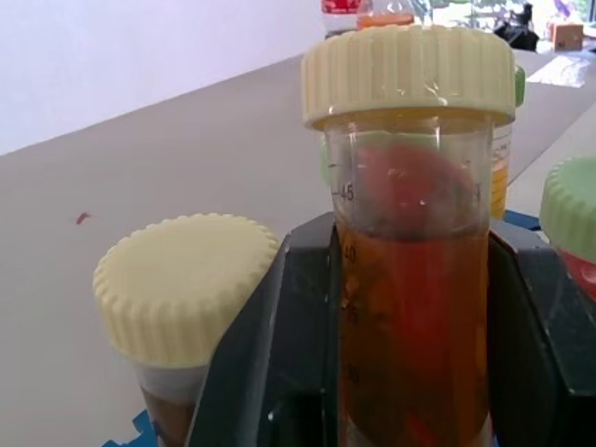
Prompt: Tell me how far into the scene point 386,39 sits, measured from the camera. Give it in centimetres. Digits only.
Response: 7.2

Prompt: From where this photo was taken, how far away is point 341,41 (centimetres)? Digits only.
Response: 7.5

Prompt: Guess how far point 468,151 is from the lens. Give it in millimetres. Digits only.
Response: 76

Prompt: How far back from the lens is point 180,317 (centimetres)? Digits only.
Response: 10.1

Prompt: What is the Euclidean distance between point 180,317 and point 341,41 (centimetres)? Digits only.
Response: 5.5

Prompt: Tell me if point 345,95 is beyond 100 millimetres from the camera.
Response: Nope.

